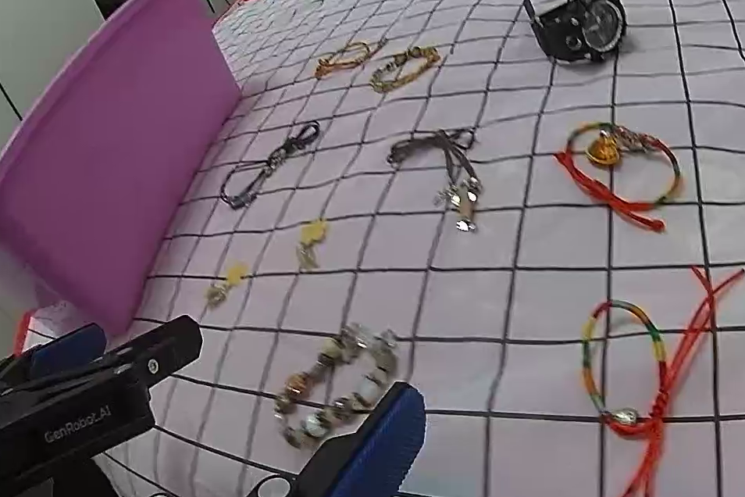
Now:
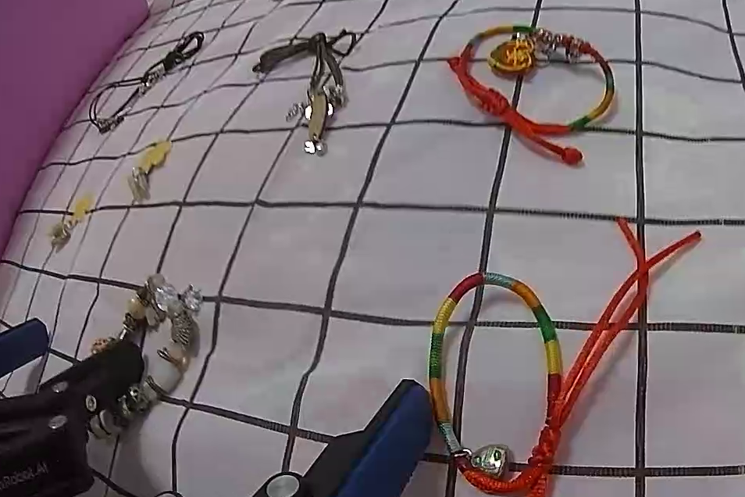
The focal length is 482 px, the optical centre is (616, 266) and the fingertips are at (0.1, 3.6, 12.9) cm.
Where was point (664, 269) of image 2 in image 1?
[724, 294]
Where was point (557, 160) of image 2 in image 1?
[647, 229]
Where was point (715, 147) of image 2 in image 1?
out of view
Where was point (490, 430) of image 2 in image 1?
[623, 399]
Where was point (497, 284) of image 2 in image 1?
[619, 307]
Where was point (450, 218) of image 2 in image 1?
[583, 275]
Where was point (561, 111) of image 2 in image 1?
[645, 192]
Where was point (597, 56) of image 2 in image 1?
[664, 149]
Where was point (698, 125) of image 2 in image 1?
[740, 192]
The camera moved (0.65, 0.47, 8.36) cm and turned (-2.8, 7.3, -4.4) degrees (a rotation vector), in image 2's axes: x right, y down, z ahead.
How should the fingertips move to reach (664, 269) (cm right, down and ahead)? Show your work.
Same point in image 1: (724, 294)
Lens distortion: small
Corrected for the turn = (724, 294) rotated by (2.8, -7.3, 4.4) degrees = (659, 276)
Shift in y = 276 - 269 = 7 px, too small to triangulate
Estimated depth ≈ 14.1 cm
Right of the camera = (x - centre x) × depth / focal length = (664 - 616) × 14.1 / 482 = 1.4 cm
Down from the camera = (y - centre y) × depth / focal length = (269 - 266) × 14.1 / 482 = 0.1 cm
Offset = (right, down, depth) - fingertips = (1.4, 0.1, 14.1) - (0.1, 3.6, 12.9) = (1.3, -3.5, 1.2) cm
Between the fingers? no
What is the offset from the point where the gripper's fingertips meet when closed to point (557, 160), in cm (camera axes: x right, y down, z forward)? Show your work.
Same point in image 1: (647, 229)
Lens distortion: small
Corrected for the turn = (647, 229) rotated by (2.8, -7.3, 4.4) degrees = (589, 205)
Shift in y = 205 - 160 = 45 px
Pixels from centre = 205 - 266 = -61 px
Depth = (focal length × move down - pixels from centre × move ahead) / shift = (482 × 0.47 - (-61) × 8.36) / 45 = (226.54 - (-509.96)) / 45 = 736.5 / 45 = 16.4 cm
Right of the camera = (x - centre x) × depth / focal length = (557 - 616) × 16.4 / 482 = -2.0 cm
Down from the camera = (y - centre y) × depth / focal length = (160 - 266) × 16.4 / 482 = -3.6 cm
Offset = (right, down, depth) - fingertips = (-2.0, -3.6, 16.4) - (0.1, 3.6, 12.9) = (-2.1, -7.2, 3.5) cm
Between the fingers? no
